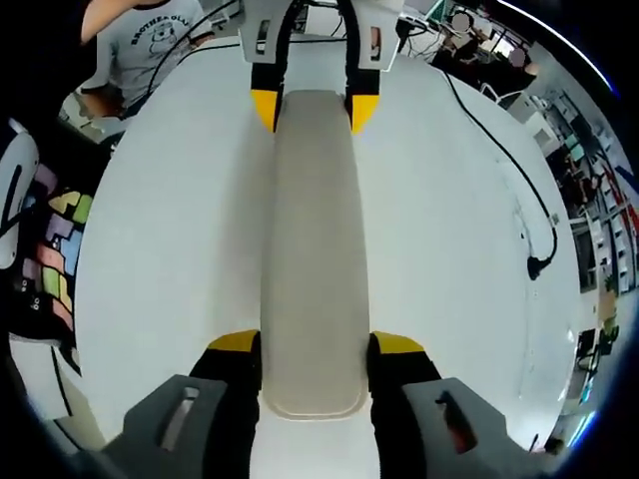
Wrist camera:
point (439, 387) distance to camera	51 millimetres
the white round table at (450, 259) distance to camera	170 millimetres
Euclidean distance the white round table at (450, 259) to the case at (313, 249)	147 millimetres
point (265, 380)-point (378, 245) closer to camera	Point (265, 380)
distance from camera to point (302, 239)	102 millimetres
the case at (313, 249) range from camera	101 millimetres
